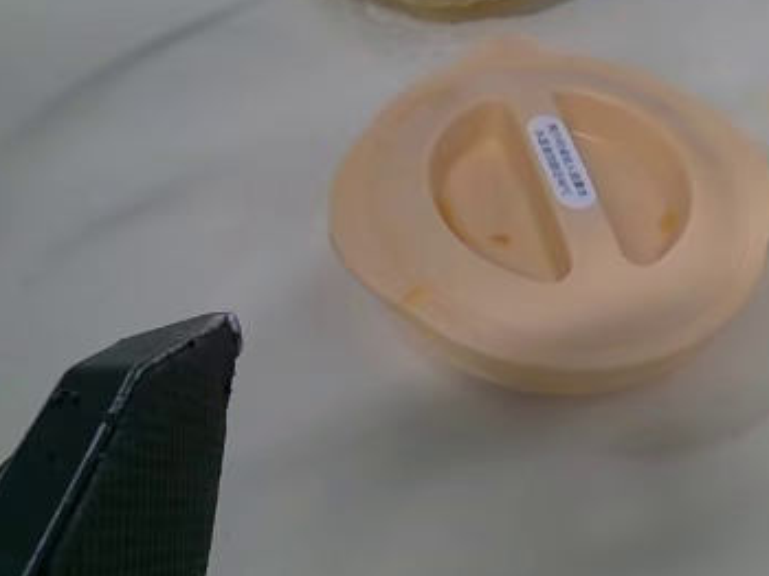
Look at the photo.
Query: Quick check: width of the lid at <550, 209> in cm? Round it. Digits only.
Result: 12
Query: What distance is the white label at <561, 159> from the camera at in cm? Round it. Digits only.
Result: 27
